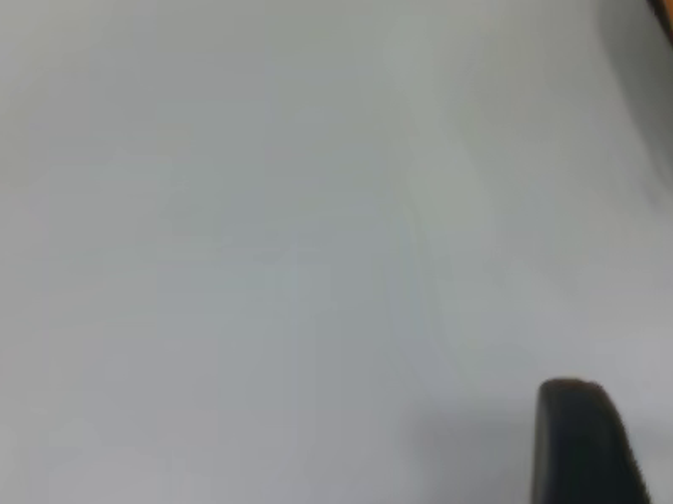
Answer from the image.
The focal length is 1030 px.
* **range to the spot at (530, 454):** 22.6 in
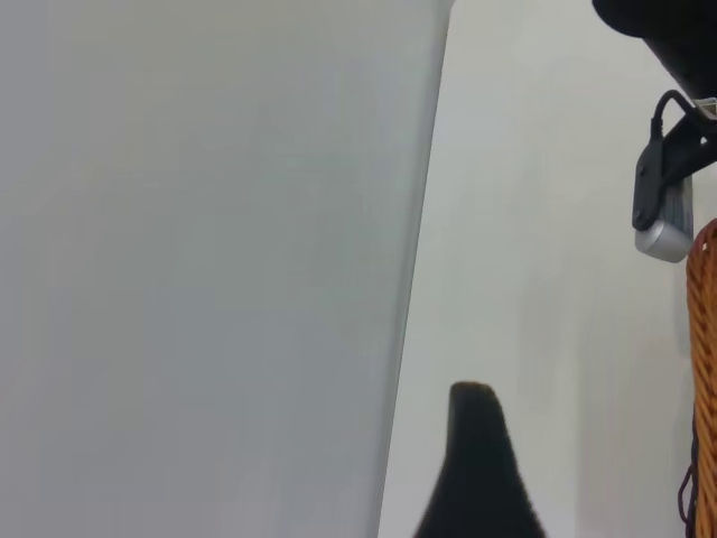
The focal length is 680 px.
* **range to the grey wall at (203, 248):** 22.5 in
